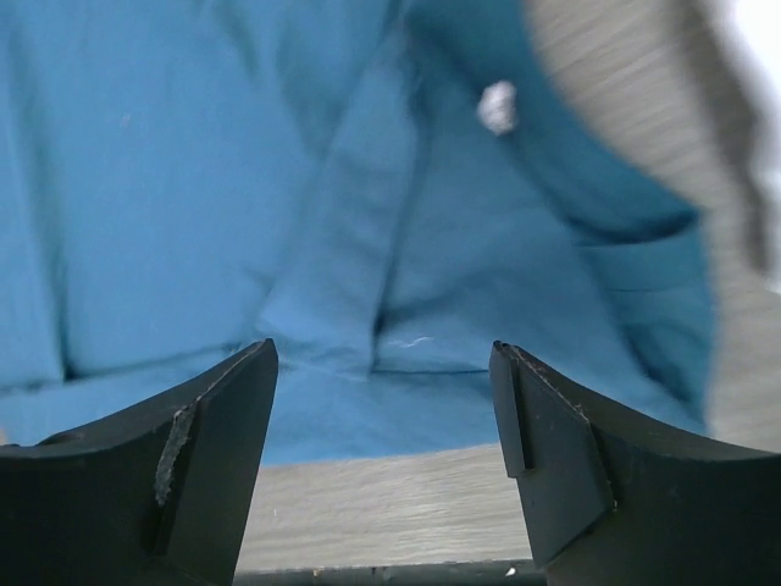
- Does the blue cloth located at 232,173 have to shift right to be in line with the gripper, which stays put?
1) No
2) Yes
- 2
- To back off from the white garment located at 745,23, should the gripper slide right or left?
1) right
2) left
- 2
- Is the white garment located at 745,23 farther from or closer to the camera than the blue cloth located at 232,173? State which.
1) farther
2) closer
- 2
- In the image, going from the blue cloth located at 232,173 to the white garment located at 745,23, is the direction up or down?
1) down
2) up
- 2
